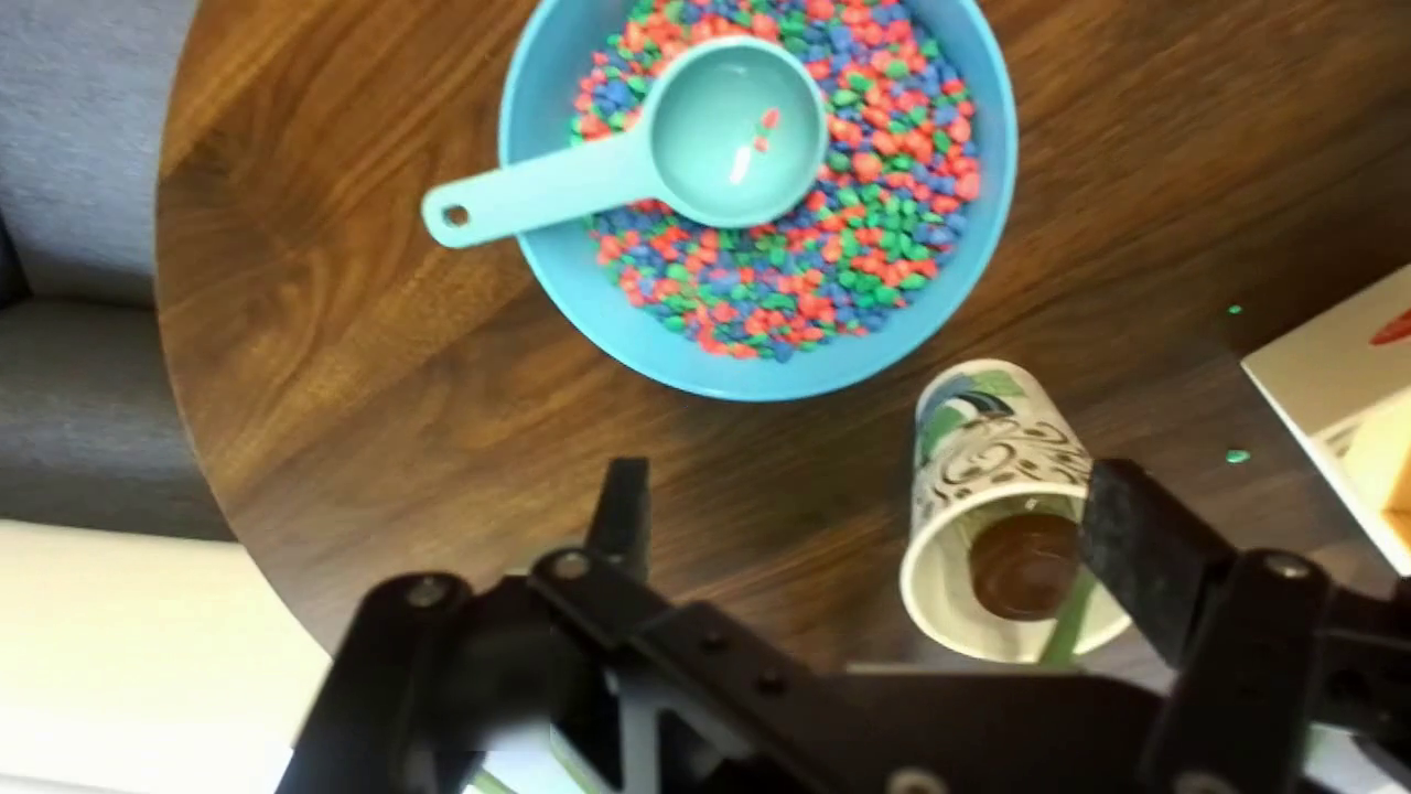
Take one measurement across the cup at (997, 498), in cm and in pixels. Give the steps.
Physical size ≈ 12.9 cm
Edges: (981, 657), (1011, 364)
Size in pixels = sqrt((1011 - 981)^2 + (657 - 364)^2) = 295 px
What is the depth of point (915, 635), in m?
0.48
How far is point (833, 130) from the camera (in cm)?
28.4
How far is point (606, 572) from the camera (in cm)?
11.3
